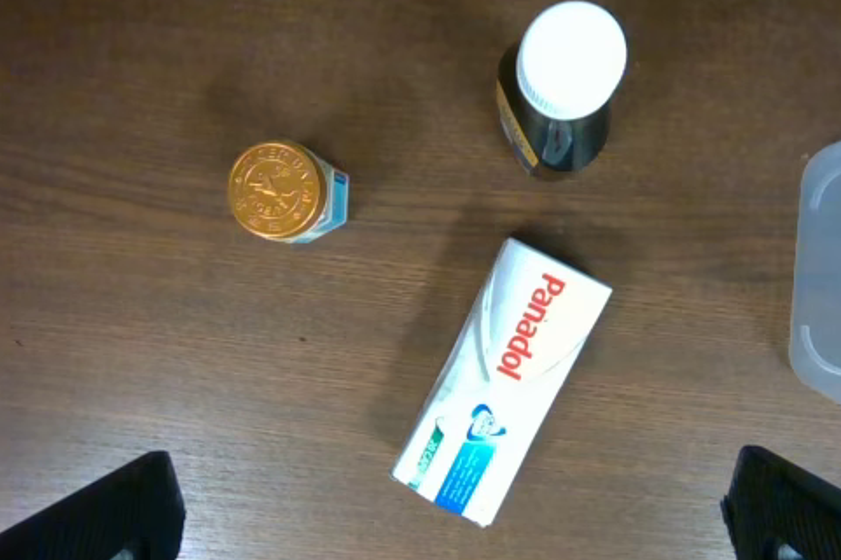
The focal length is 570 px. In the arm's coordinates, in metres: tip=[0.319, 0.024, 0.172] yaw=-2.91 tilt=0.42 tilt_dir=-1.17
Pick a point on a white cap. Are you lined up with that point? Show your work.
White cap: pixel (562, 90)
Where the gripper would land: (484, 342)
Offset right in the picture ≈ 0.025 m
Offset up in the picture ≈ 0.087 m
Picture right, in the arm's axes = (cos(yaw), sin(yaw)) = (cos(-2.91), sin(-2.91)) = (-0.973, -0.230)
Picture up, in the arm's axes = (-sin(yaw), cos(yaw)) = (0.230, -0.973)
Move = offset right * picture right + offset up * picture up = 0.025 * (-0.973, -0.230) + 0.087 * (0.230, -0.973) = (-0.004, -0.090) m
Goal = tip + move = (0.319, 0.024) + (-0.004, -0.090) = (0.315, -0.066) m
Distance to move = sqrt((-0.004)^2 + (-0.090)^2) = 0.090 m
Lined up (within 0.02 m)? 0.090 >= 0.02, so no
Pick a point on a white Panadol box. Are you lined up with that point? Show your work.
White Panadol box: pixel (507, 380)
Where the gripper would land: (484, 342)
Offset right in the picture ≈ 0.011 m
Offset up in the picture ≈ -0.016 m
Picture right, in the arm's axes = (cos(yaw), sin(yaw)) = (cos(-2.91), sin(-2.91)) = (-0.973, -0.230)
Picture up, in the arm's axes = (-sin(yaw), cos(yaw)) = (0.230, -0.973)
Move = offset right * picture right + offset up * picture up = 0.011 * (-0.973, -0.230) + (-0.016) * (0.230, -0.973) = (-0.014, 0.013) m
Goal = tip + move = (0.319, 0.024) + (-0.014, 0.013) = (0.305, 0.037) m
Distance to move = sqrt((-0.014)^2 + 0.013^2) = 0.019 m
Lined up (within 0.02 m)? 0.019 < 0.02, so yes
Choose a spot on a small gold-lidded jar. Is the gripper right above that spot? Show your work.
Small gold-lidded jar: pixel (282, 193)
Where the gripper would land: (484, 342)
Offset right in the picture ≈ -0.081 m
Offset up in the picture ≈ 0.062 m
Picture right, in the arm's axes = (cos(yaw), sin(yaw)) = (cos(-2.91), sin(-2.91)) = (-0.973, -0.230)
Picture up, in the arm's axes = (-sin(yaw), cos(yaw)) = (0.230, -0.973)
Move = offset right * picture right + offset up * picture up = -0.081 * (-0.973, -0.230) + 0.062 * (0.230, -0.973) = (0.093, -0.042) m
Goal = tip + move = (0.319, 0.024) + (0.093, -0.042) = (0.412, -0.018) m
Distance to move = sqrt(0.093^2 + (-0.042)^2) = 0.102 m
Lined up (within 0.02 m)? 0.102 >= 0.02, so no
